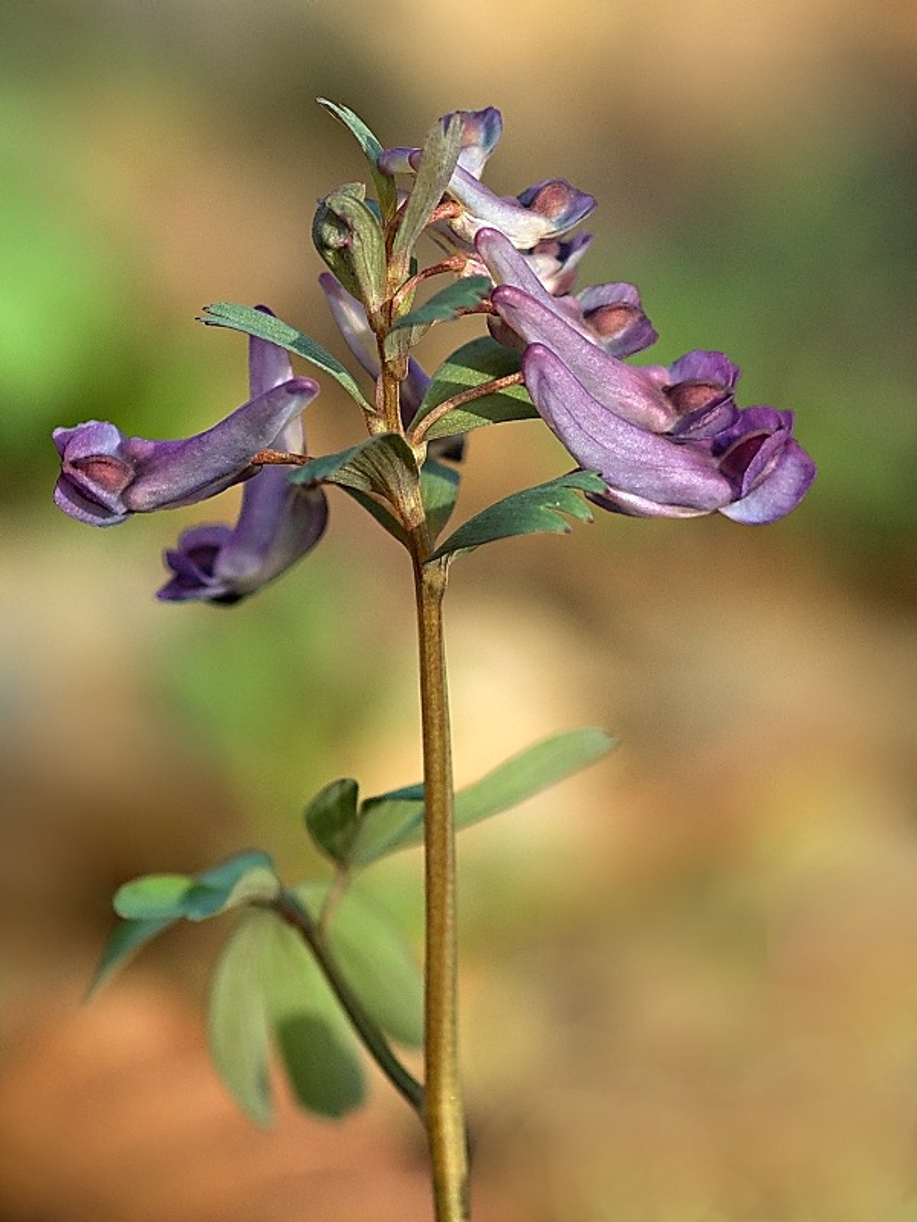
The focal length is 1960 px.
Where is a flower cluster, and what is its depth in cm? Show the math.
Location: (524, 315)
Edges: (60, 455), (726, 358)
Apparent span = sqrt((726 - 60)^2 + (455 - 358)^2) = 673 px
Real span: about 4.5 cm
Depth = focal length * real span / apparent span = 1960 * 4.5 / 673 = 13.1 cm
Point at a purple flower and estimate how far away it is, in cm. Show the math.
Location: (670, 460)
Edges: (532, 399), (801, 497)
Apparent span = sqrt((801 - 532)^2 + (497 - 399)^2) = 286 px
Real span: about 1.9 cm
Depth = focal length * real span / apparent span = 1960 * 1.9 / 286 = 13.0 cm
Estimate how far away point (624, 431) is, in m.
0.129
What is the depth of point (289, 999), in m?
0.175
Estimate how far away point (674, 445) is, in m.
0.131
